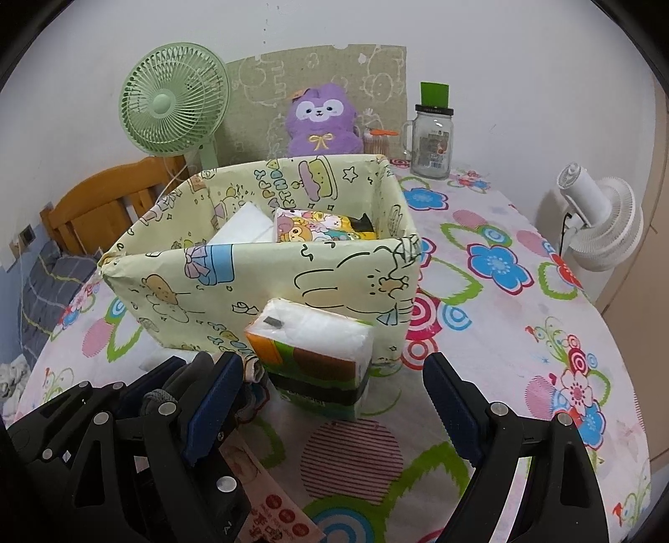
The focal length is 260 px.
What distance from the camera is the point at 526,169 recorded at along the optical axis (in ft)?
1.634

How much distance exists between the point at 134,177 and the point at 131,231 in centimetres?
63.1

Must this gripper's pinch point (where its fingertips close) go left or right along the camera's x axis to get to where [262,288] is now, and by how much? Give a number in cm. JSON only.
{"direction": "left", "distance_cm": 3.4}

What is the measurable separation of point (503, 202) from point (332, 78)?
428 mm

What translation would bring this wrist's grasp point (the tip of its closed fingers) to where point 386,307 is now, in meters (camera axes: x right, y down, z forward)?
(0.025, -0.026, -0.004)

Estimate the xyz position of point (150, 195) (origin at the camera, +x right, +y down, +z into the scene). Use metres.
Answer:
(-0.531, -0.266, 0.582)

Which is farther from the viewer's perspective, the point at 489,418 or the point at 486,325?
the point at 486,325

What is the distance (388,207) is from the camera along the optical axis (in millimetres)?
148

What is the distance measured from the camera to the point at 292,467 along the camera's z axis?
0.121 meters

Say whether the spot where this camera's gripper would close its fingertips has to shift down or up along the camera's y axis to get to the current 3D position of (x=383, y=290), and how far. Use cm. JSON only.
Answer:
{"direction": "up", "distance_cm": 3.5}

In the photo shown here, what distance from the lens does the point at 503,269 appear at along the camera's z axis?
0.760ft

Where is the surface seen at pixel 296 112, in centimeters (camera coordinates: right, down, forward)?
(-6.9, -33.8, 41.5)

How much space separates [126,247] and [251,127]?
1.646ft

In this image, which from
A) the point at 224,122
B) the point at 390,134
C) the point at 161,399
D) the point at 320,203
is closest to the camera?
the point at 161,399

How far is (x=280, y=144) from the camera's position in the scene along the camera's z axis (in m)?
0.534

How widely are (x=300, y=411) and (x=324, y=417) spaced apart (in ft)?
0.052

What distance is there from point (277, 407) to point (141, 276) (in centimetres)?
11.6

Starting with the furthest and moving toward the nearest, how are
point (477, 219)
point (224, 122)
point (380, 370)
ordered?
point (224, 122)
point (477, 219)
point (380, 370)

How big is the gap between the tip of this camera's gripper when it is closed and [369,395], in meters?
0.047

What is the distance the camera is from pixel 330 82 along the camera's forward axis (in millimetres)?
429

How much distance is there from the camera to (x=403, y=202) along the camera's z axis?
13.1 cm

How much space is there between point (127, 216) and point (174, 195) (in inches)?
28.46

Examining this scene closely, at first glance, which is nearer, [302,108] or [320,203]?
[320,203]

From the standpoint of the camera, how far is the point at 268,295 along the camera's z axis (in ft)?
0.401

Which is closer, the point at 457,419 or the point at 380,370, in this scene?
the point at 457,419

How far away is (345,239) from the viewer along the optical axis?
17.3 centimetres

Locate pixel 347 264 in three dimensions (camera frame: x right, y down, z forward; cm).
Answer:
(0.6, -0.9, 10.7)
